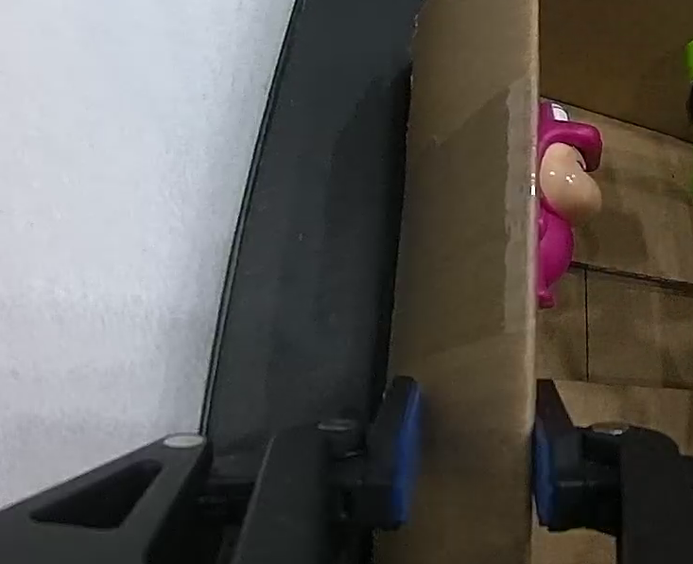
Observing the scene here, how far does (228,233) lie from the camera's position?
8.96 inches

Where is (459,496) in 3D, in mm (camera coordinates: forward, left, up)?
(136, -22, -43)

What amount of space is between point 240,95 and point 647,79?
0.147 metres

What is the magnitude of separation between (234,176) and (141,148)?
3.3 centimetres

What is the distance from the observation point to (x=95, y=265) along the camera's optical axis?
213mm

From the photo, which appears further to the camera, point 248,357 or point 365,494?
point 248,357

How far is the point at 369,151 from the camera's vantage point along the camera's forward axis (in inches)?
9.77

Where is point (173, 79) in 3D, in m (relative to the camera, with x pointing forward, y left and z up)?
(0.233, 0.062, 0.068)

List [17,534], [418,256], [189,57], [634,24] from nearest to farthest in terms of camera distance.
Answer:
[17,534]
[418,256]
[634,24]
[189,57]

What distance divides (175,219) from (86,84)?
0.057 meters

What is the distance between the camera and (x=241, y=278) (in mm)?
225

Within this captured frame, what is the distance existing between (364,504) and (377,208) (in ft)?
0.514

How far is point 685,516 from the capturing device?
0.235 ft

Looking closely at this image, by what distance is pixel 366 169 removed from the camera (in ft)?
0.808

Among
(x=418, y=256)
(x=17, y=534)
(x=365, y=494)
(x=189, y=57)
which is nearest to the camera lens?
(x=17, y=534)

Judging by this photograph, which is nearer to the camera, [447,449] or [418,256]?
[447,449]

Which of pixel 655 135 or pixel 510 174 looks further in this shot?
pixel 655 135

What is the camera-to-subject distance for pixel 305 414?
220mm

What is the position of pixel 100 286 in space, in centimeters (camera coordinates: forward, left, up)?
(21.2, 7.8, -0.2)

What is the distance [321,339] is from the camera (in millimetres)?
228

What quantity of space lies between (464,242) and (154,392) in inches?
4.32

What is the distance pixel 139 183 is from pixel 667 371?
7.67 inches

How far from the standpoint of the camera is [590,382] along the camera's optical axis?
0.733 ft
